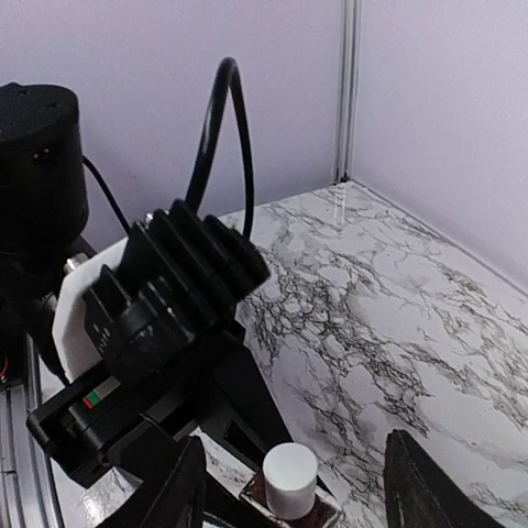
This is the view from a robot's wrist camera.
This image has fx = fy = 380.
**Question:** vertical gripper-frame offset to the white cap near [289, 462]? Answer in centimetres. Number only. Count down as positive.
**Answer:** 0.5

